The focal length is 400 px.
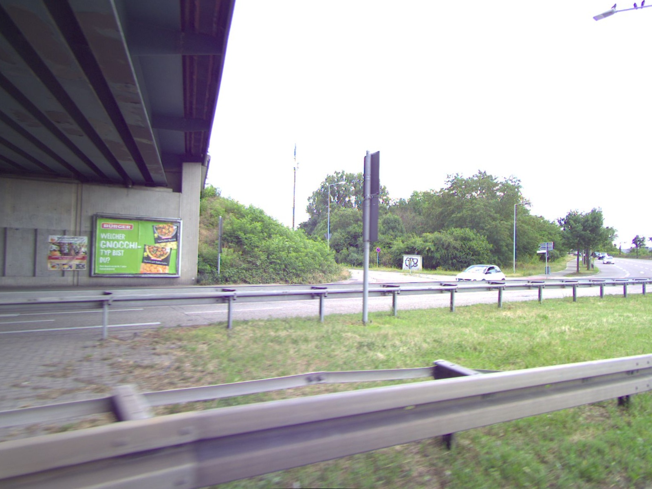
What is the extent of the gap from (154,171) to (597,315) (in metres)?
16.8

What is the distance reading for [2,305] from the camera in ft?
19.5

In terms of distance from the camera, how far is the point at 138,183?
19.9m

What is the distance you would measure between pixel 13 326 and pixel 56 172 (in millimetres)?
12839

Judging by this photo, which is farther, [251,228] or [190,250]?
[251,228]

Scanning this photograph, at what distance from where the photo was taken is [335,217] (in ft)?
223

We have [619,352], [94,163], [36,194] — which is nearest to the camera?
[619,352]

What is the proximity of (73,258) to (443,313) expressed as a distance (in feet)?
53.7

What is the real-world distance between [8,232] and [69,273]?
2815 mm

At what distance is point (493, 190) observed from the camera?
63.5m

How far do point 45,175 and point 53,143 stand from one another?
18.4 feet

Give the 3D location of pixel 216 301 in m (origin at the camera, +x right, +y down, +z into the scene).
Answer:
(-2.06, 1.03, 7.53)

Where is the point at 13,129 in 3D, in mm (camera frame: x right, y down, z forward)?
(-9667, -3423, 12263)

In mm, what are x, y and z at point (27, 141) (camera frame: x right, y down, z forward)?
(-10114, -3347, 13424)

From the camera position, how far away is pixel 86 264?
18.1 m

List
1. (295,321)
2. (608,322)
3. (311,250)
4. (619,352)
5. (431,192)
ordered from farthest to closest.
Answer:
(431,192), (311,250), (608,322), (295,321), (619,352)

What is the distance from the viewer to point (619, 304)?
40.8 feet

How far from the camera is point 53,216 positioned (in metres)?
17.6

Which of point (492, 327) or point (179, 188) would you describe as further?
point (179, 188)

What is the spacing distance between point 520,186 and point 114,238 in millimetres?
56673

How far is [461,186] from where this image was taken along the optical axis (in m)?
63.4

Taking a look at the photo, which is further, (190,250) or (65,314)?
(190,250)

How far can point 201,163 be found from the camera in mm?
21349
